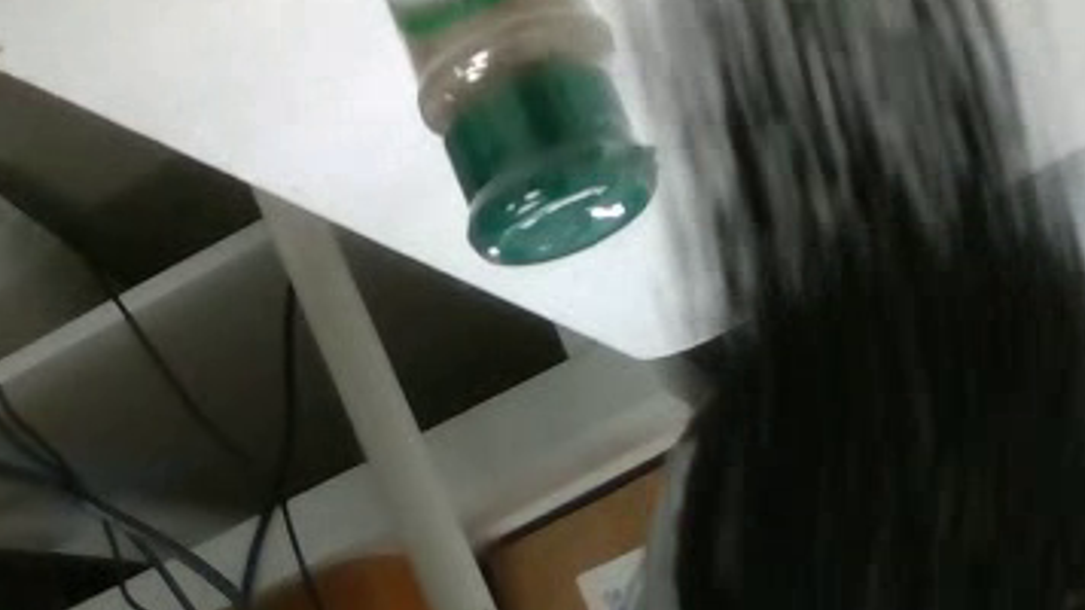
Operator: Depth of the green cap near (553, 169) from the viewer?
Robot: 32.2 cm, roughly.
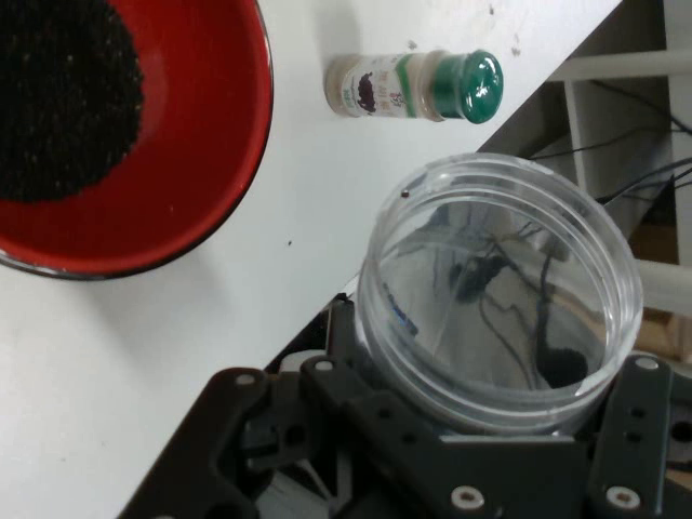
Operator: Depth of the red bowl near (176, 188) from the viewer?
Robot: 29.7 cm, roughly.
